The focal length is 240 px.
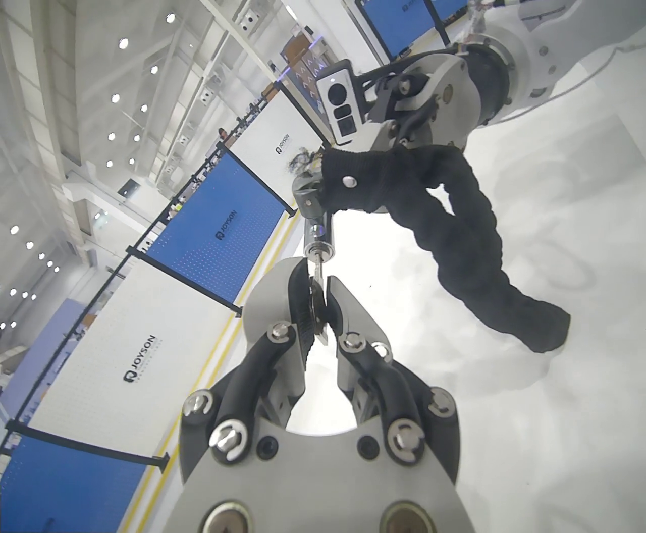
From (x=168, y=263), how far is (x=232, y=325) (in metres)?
0.85

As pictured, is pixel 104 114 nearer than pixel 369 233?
No

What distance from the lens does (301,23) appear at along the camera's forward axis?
331.2 centimetres

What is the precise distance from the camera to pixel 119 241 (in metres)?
4.82

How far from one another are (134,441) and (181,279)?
1420 millimetres

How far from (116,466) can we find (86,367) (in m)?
0.84

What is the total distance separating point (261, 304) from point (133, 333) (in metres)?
2.44

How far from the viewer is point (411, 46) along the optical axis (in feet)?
9.98

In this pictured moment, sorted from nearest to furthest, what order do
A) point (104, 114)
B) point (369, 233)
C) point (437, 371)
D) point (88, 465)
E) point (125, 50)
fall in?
point (437, 371)
point (369, 233)
point (88, 465)
point (125, 50)
point (104, 114)

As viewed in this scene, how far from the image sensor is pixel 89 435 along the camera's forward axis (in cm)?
167.9

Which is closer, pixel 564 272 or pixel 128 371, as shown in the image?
pixel 564 272

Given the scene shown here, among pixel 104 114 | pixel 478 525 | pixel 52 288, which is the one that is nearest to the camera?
pixel 478 525

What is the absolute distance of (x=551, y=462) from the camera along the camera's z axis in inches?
5.81

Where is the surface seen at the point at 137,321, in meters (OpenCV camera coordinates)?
(-1.524, 0.388, 1.982)

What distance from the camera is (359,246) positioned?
1.442ft

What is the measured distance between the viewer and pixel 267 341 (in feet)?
0.29

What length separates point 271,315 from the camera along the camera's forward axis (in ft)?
0.34

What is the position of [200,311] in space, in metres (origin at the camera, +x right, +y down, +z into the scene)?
(-1.148, 0.347, 2.344)

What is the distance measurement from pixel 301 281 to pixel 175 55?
6497mm

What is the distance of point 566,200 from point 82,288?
6.76 meters

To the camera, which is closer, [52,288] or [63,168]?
[63,168]

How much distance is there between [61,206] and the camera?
4.06 metres

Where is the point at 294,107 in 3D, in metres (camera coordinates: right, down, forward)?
(-0.308, -2.286, 3.208)
